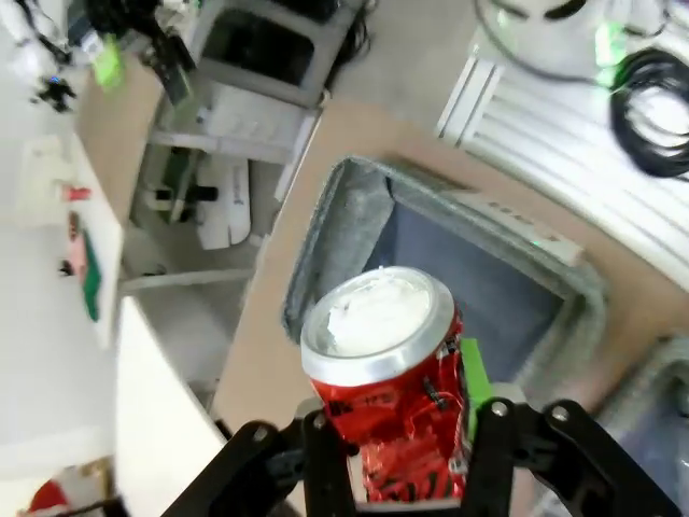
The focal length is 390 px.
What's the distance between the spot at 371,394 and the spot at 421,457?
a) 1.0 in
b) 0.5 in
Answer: a
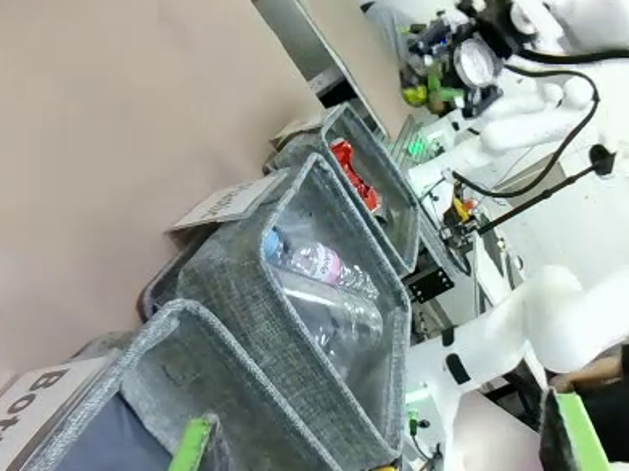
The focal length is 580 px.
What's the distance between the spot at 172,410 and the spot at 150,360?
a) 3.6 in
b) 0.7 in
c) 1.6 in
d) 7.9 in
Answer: c
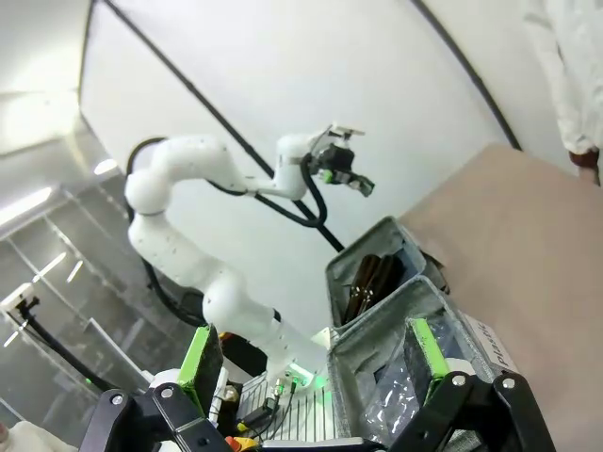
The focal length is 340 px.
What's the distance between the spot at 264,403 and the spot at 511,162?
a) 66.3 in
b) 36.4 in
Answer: b
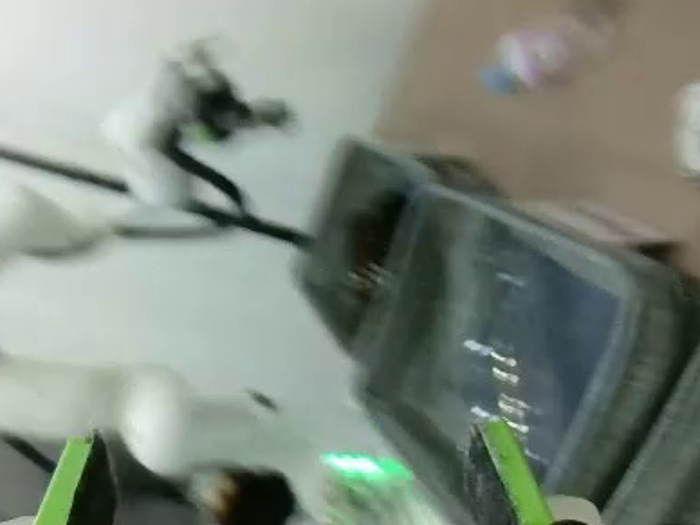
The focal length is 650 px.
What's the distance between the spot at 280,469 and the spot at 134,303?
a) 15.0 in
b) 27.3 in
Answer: b
